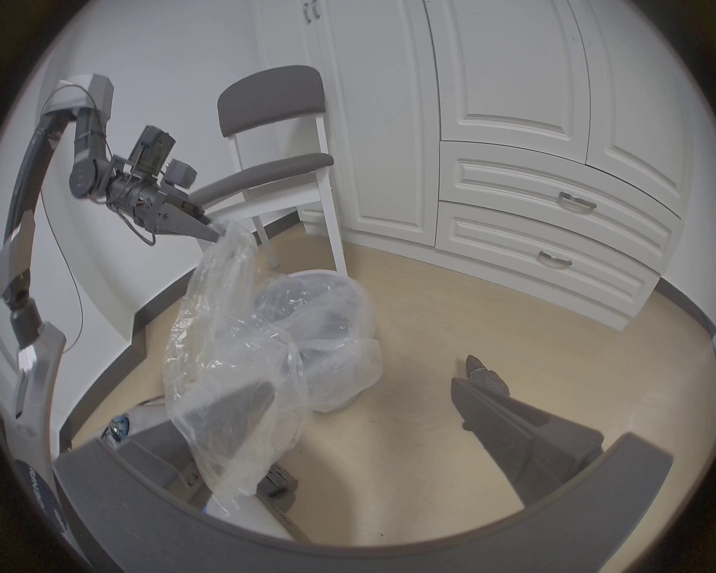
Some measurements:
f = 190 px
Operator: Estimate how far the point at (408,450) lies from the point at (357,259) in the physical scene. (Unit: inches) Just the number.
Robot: 27.8
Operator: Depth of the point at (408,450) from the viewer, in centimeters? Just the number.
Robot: 29.9
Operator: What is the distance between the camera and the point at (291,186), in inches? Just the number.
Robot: 14.6
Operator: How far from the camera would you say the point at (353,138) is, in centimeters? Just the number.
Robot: 59.5
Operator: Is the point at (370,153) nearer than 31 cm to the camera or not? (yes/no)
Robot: No
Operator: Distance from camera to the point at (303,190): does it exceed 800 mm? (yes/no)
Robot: No
